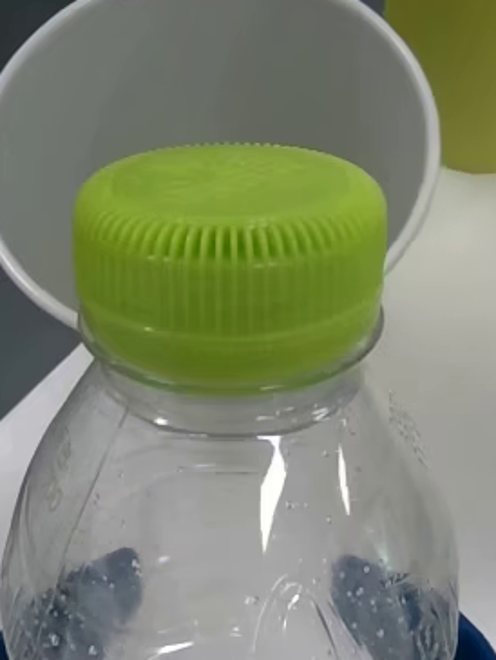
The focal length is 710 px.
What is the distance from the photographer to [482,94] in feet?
1.583

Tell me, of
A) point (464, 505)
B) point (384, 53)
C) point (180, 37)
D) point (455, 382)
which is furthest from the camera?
point (455, 382)

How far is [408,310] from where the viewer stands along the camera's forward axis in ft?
1.740

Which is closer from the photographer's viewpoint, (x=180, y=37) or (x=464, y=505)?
(x=180, y=37)

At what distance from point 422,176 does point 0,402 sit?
3.645ft

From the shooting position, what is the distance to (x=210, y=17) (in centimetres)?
38.1

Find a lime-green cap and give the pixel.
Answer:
(230, 252)

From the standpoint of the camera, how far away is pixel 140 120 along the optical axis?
42.8 cm

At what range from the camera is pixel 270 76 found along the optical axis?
16.11 inches

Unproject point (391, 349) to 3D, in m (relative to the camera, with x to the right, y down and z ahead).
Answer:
(0.105, 0.015, 0.519)

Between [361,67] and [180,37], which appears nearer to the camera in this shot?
[361,67]

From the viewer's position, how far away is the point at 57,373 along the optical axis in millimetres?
526

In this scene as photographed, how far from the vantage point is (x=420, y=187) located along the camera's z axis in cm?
30.3

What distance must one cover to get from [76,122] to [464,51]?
0.245 m

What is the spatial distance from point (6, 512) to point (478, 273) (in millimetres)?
385

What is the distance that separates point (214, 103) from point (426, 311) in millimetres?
218

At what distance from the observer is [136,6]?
368 mm

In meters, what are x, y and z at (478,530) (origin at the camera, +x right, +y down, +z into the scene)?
(0.153, 0.134, 0.467)
